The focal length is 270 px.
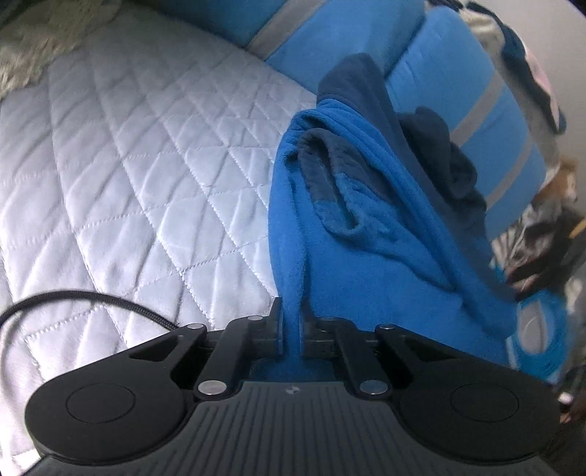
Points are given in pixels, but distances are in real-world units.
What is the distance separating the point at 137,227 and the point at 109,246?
0.78 inches

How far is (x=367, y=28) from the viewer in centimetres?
29.4

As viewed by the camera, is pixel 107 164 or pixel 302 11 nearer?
pixel 107 164

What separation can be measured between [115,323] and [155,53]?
266 mm

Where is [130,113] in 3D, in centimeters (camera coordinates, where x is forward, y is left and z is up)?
(15.5, 12.0, 9.6)

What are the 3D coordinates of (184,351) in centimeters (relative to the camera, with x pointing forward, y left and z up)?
(7.3, 3.4, -3.3)

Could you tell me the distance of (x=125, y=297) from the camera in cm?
10.5

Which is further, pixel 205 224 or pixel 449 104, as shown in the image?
pixel 449 104

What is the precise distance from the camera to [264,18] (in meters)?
0.27

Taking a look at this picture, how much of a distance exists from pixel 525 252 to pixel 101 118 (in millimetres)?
912

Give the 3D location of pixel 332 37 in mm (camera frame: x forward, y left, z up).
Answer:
(299, -52, 293)

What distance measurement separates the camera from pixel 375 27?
0.968ft

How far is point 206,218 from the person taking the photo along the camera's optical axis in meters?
0.16

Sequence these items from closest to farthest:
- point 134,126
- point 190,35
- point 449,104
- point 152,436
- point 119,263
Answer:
1. point 152,436
2. point 119,263
3. point 134,126
4. point 190,35
5. point 449,104

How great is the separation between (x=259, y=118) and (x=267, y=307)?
0.638 feet

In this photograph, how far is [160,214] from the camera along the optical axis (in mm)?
138

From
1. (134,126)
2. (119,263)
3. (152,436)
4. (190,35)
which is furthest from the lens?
(190,35)

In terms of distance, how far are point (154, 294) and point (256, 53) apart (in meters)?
0.36

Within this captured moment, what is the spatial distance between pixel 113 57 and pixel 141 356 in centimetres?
26.1

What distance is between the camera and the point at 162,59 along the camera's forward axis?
0.675 feet

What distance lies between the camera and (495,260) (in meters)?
0.64

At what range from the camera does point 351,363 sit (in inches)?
2.74

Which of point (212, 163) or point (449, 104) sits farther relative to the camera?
point (449, 104)
